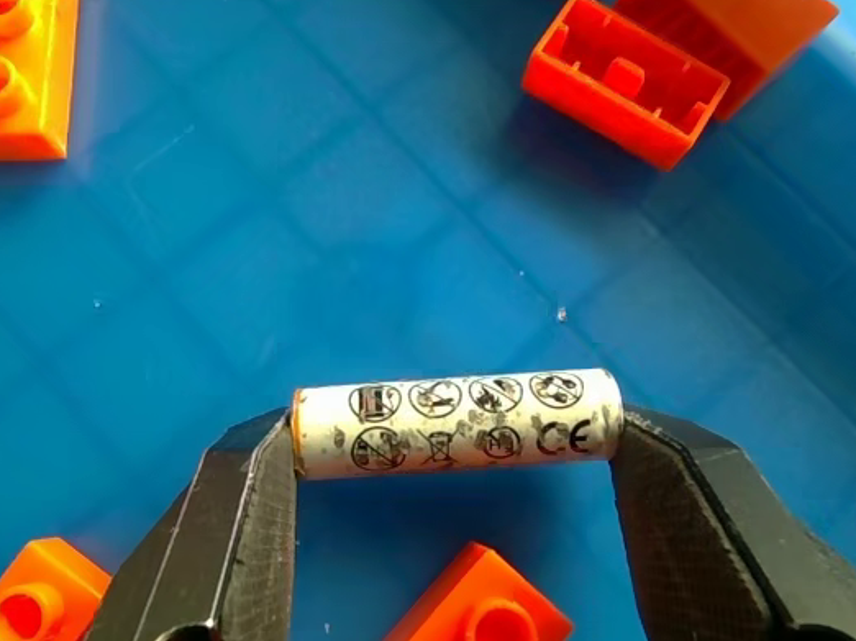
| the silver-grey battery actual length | 4.9 centimetres |
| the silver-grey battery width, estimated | 1.4 centimetres |
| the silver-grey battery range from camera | 9.4 centimetres |
